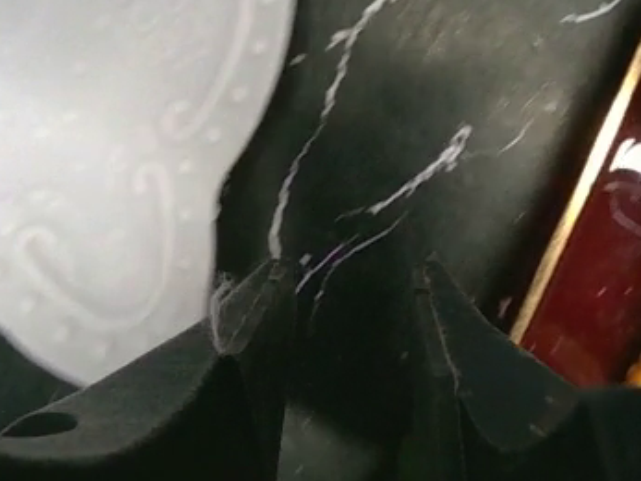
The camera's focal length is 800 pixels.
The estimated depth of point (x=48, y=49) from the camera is 0.18 metres.
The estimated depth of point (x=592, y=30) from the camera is 0.16 metres.
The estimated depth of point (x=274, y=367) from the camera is 0.14 metres.
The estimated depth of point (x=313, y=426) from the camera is 0.19 metres.
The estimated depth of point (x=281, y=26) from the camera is 0.17 metres.
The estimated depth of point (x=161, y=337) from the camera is 0.18 metres.
